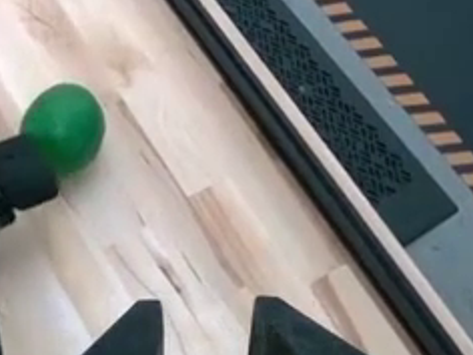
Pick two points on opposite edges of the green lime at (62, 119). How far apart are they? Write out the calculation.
True size ~ 6.9 cm
Edges: (40, 93), (94, 158)
Apparent size = sqrt((94 - 40)**2 + (158 - 93)**2) = 85 px
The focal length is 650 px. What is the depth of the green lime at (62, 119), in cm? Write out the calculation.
Depth = focal length * true size / apparent size = 650 * 6.9 / 85 = 52.8 cm
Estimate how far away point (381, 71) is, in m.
1.641
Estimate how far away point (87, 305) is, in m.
0.520
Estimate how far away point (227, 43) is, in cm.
62.2
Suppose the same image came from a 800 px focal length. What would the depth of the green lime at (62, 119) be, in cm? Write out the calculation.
Depth = focal length * true size / apparent size = 800 * 6.9 / 85 = 64.9 cm
